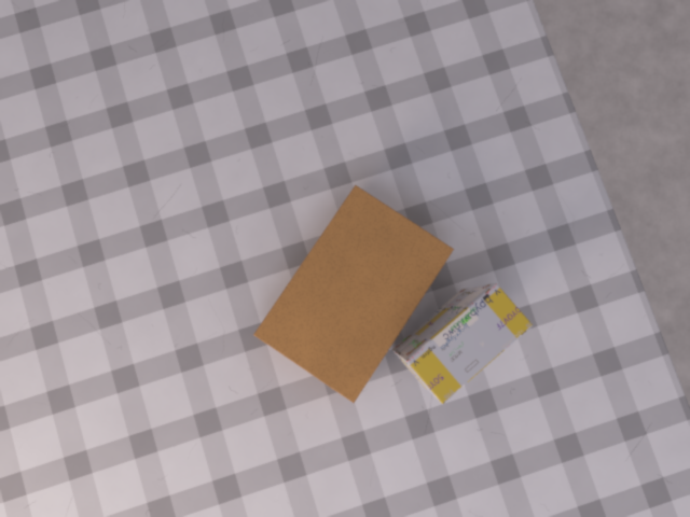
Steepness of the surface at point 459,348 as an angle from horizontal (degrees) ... 0
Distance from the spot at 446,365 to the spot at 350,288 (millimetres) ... 103
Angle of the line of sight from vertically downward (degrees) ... 6
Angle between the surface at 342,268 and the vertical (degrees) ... 90
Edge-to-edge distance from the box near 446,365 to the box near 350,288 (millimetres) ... 8
